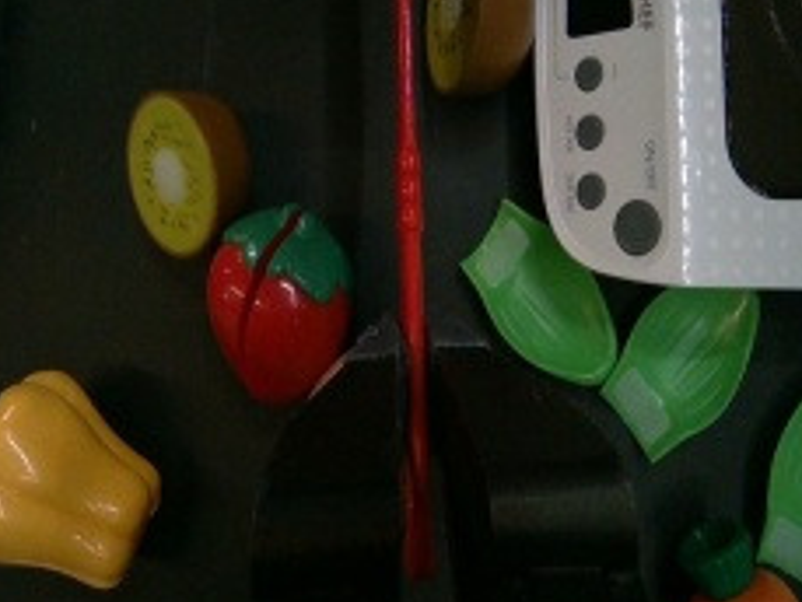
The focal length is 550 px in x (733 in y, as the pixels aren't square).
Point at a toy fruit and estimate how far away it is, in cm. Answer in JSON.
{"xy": [278, 281], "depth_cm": 17.3}
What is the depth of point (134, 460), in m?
0.201
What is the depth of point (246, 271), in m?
0.173
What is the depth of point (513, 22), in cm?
18.4
